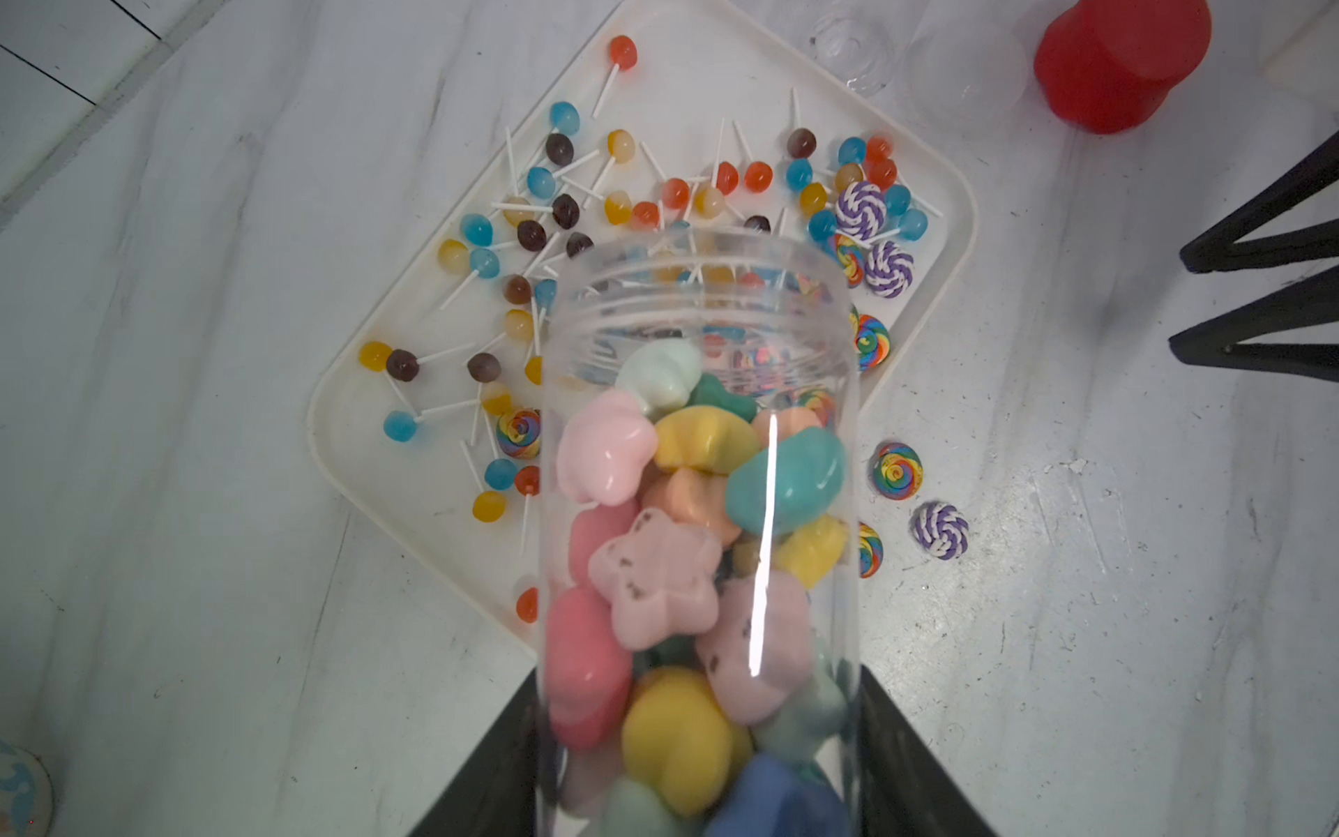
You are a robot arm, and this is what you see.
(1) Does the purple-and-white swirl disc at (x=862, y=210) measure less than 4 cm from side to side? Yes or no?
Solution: Yes.
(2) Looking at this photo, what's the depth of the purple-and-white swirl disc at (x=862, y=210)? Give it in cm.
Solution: Approximately 24.2 cm.
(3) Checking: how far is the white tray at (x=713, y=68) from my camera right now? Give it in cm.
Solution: Approximately 25.5 cm.
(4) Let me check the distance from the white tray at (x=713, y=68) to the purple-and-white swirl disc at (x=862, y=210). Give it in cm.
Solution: Approximately 11.0 cm.
